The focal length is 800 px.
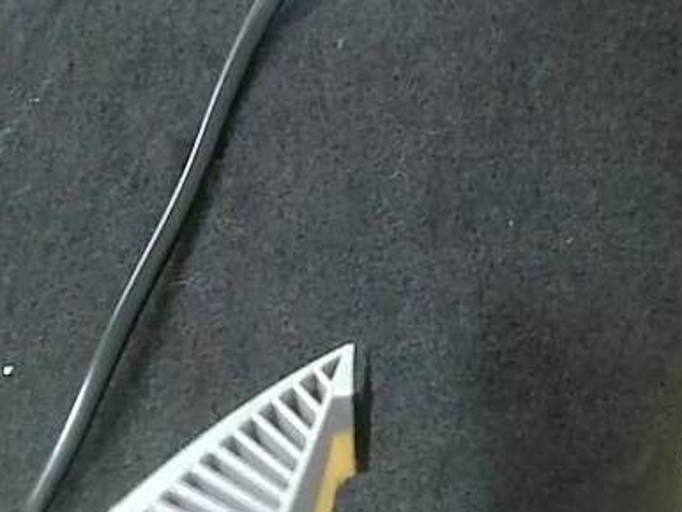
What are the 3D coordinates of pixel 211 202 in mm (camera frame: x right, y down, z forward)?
(-29, -12, 181)

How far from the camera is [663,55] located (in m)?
0.150

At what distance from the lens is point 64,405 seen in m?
0.185

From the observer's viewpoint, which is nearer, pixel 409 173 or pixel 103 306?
pixel 409 173

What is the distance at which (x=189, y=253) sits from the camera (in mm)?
181

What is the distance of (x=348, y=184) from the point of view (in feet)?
0.556

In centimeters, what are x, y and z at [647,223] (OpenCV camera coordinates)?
(5.7, -0.6, 14.5)

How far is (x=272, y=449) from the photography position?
0.352 ft

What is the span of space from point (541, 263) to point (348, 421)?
56 mm

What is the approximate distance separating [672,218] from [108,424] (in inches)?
4.90

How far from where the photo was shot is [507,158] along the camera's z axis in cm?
15.8

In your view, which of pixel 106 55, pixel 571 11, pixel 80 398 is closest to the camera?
pixel 571 11

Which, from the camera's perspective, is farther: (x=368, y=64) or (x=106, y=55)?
(x=106, y=55)

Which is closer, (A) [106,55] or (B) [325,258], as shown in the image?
(B) [325,258]

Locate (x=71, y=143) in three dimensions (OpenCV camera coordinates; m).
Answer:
(-0.065, -0.027, 0.199)

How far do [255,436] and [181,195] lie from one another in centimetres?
8.4

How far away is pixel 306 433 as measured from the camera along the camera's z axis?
0.108m

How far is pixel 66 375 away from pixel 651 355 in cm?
12.6

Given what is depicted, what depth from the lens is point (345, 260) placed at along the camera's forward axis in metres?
0.166

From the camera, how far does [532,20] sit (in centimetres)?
16.1

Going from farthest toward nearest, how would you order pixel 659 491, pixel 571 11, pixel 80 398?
pixel 80 398, pixel 571 11, pixel 659 491

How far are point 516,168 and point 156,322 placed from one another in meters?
0.085

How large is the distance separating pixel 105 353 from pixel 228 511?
0.093 meters
